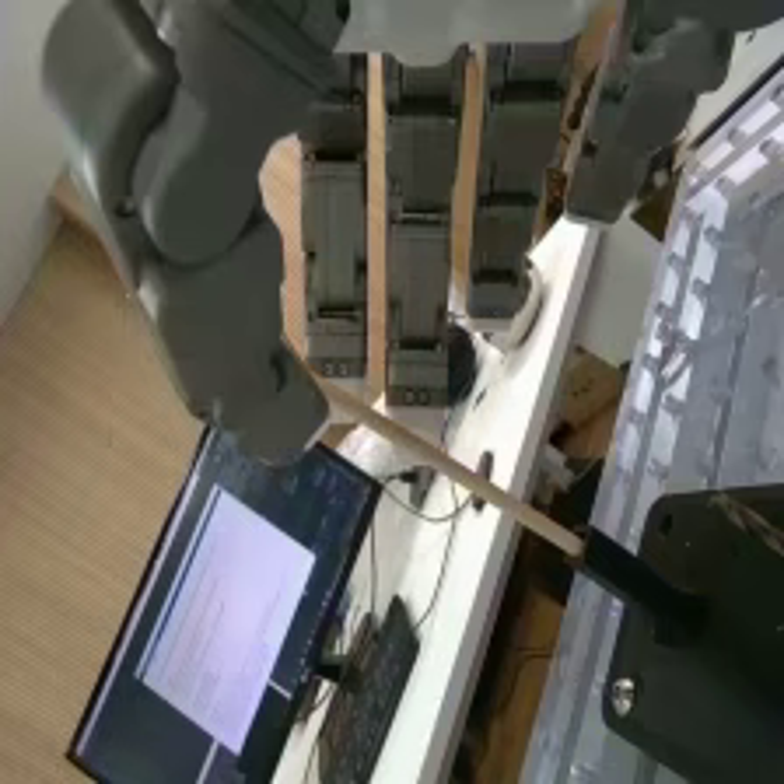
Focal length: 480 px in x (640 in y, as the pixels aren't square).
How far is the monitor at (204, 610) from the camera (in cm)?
82.0
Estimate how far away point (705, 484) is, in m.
0.195
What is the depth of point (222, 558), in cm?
84.4
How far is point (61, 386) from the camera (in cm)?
240.4
